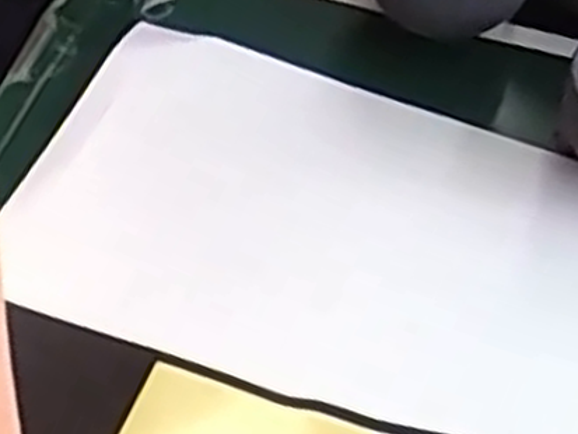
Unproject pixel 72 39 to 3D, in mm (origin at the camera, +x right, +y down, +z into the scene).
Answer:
(-78, -64, 382)

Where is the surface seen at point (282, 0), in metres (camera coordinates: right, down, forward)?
(-0.003, -0.083, 0.410)

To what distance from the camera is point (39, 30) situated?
38.3 centimetres

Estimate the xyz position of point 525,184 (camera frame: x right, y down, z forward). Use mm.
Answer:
(79, -11, 371)

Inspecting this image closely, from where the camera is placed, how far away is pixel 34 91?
369 millimetres

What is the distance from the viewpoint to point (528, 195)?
37.1cm

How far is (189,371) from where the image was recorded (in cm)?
30.4

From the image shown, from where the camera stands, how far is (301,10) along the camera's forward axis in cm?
40.9

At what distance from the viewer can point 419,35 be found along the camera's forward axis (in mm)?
399

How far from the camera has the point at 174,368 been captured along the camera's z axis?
30.4 centimetres

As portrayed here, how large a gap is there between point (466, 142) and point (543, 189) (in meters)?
0.030

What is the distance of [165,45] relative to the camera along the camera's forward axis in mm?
380

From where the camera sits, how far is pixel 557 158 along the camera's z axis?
1.204 feet
